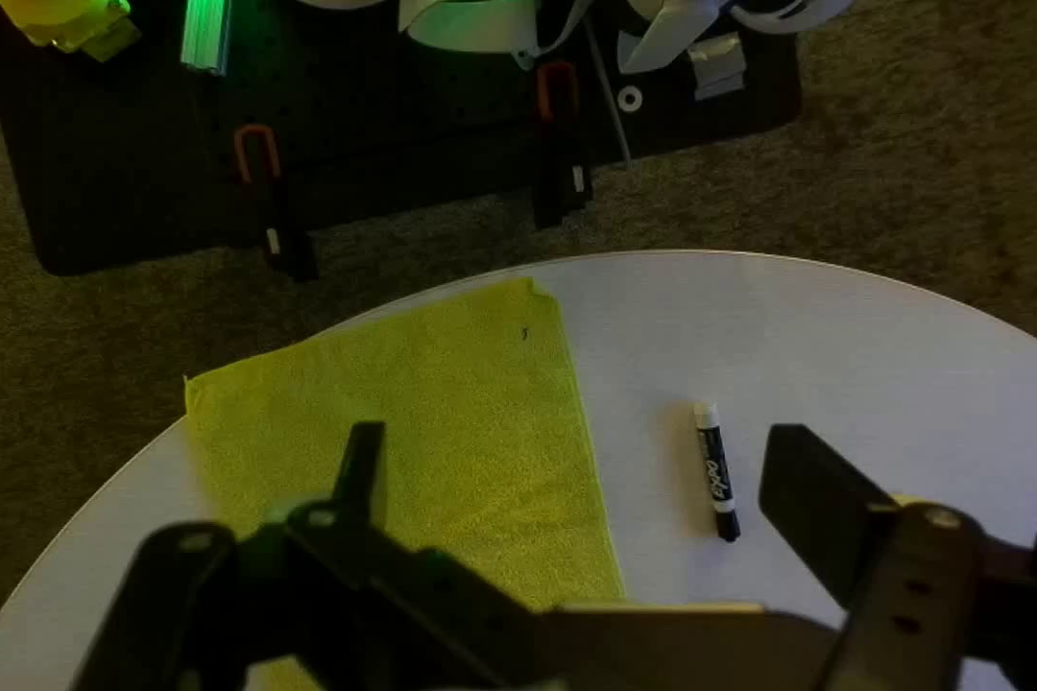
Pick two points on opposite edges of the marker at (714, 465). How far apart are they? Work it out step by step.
Physical span ≈ 12.0 cm
Endpoints: (703, 403), (729, 541)
Span in the image = √((729 − 703)² + (541 − 403)²) = 140 px
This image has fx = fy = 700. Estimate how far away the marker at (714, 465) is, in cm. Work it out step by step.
Distance from the camera = focal length × physical span / span in the image = 700 × 12.0 / 140 = 60.0 cm
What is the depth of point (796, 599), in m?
0.614
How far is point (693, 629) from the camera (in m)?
0.092
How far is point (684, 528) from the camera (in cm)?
60.3
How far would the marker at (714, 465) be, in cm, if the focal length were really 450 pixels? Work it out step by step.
Distance from the camera = focal length × physical span / span in the image = 450 × 12.0 / 140 = 38.6 cm
